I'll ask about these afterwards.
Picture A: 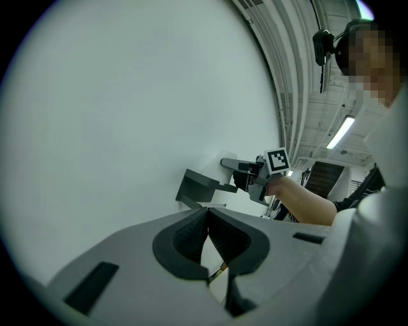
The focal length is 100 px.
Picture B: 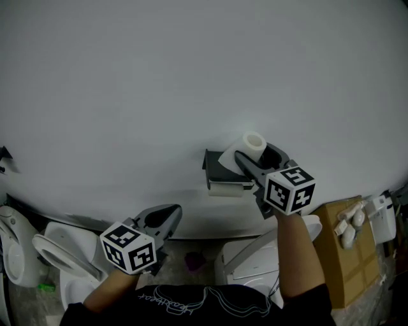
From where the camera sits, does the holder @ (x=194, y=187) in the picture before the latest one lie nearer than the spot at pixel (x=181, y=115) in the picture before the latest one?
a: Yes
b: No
b: No
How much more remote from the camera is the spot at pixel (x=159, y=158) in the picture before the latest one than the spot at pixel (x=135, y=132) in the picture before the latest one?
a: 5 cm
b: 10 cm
a: 5 cm
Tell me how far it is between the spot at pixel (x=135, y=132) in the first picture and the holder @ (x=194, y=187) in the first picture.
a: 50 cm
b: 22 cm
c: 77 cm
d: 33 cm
b: 22 cm
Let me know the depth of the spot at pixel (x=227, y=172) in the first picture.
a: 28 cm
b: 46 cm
a: 28 cm
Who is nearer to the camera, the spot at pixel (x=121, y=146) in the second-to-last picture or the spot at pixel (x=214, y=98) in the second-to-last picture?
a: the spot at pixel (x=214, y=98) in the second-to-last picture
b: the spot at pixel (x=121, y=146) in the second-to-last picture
b: the spot at pixel (x=121, y=146) in the second-to-last picture
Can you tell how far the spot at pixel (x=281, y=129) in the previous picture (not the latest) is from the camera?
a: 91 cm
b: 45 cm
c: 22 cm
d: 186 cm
d: 186 cm
